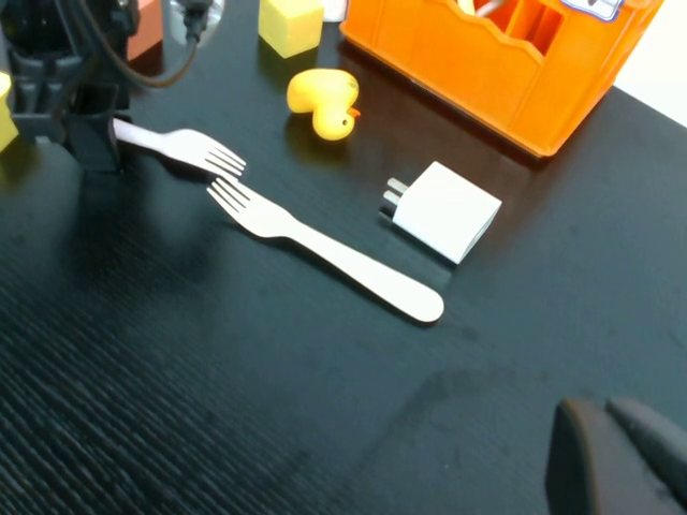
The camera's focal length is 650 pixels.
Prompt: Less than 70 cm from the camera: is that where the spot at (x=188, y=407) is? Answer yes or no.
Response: yes

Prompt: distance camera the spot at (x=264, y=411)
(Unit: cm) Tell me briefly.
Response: Close to 34.3 cm.

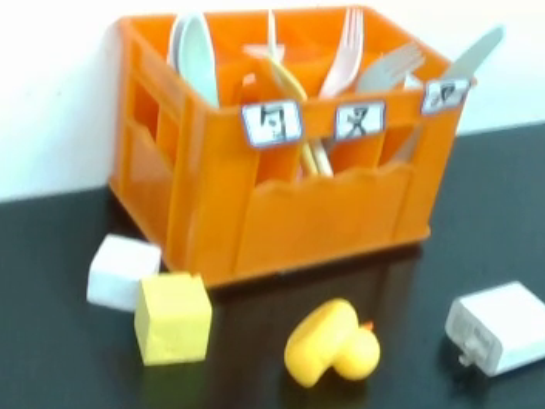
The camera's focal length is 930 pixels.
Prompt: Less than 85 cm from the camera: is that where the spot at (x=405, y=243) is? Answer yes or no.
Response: yes

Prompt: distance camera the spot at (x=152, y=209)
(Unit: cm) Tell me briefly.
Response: Close to 61.1 cm.

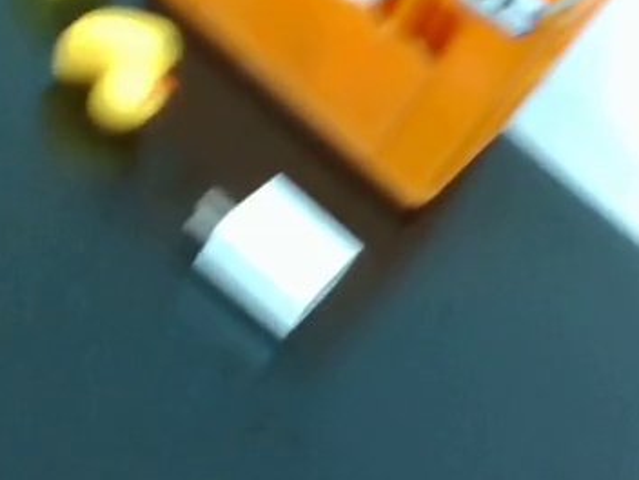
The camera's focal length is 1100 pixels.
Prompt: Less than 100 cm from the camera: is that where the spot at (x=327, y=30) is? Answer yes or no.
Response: yes

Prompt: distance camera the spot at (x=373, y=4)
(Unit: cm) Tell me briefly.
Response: Close to 54.7 cm.

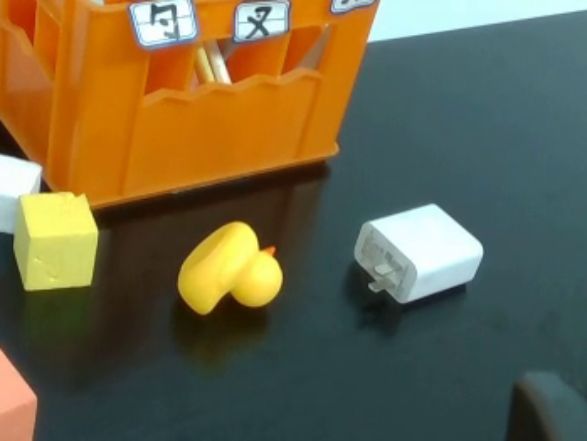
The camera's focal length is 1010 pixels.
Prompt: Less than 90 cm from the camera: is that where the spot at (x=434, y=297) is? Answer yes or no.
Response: yes

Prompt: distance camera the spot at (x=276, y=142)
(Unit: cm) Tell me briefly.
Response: Close to 63.5 cm.

